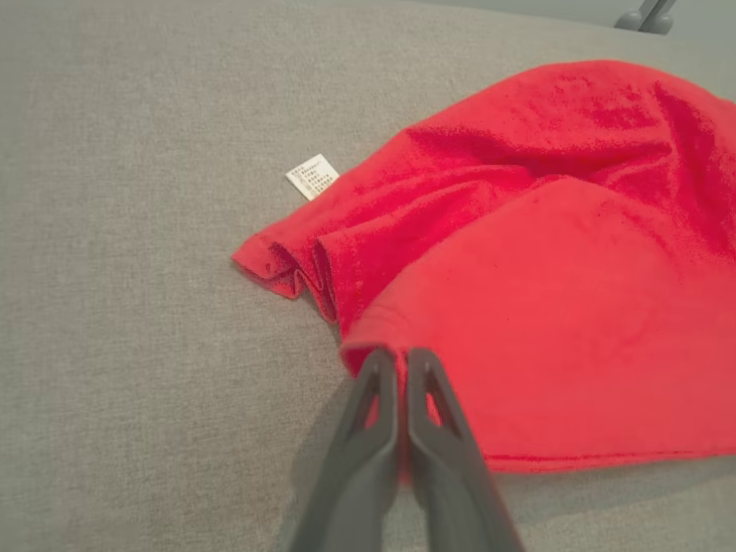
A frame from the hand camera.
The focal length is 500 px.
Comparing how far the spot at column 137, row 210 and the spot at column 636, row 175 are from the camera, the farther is the spot at column 636, row 175.
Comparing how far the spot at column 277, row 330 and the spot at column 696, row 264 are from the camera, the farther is the spot at column 696, row 264.
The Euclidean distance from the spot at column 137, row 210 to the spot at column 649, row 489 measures 0.294 m.
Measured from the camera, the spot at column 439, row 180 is 0.276 m away.
